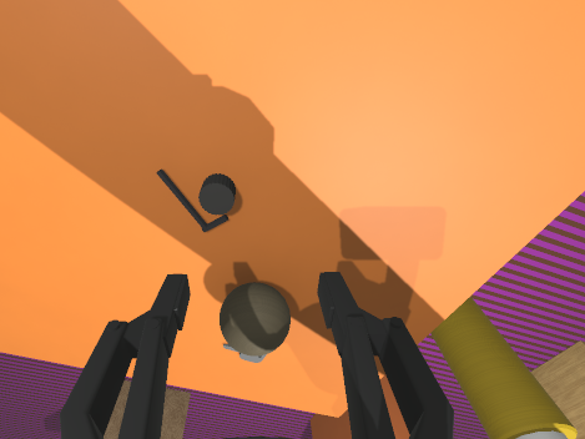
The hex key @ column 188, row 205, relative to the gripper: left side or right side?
left

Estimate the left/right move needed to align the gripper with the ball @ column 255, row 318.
0.2 centimetres to the right

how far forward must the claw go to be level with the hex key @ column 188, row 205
roughly 7.8 centimetres

